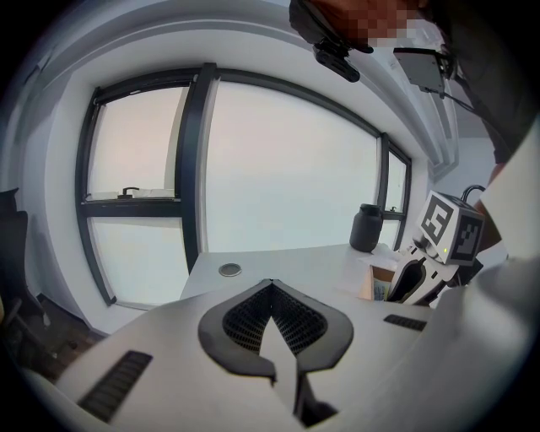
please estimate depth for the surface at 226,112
About 611 millimeters.
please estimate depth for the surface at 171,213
About 595 millimeters.
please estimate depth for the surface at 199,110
About 503 millimeters.
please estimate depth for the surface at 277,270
About 369 millimeters.
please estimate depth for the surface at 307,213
About 894 millimeters.
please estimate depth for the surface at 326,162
About 862 millimeters.
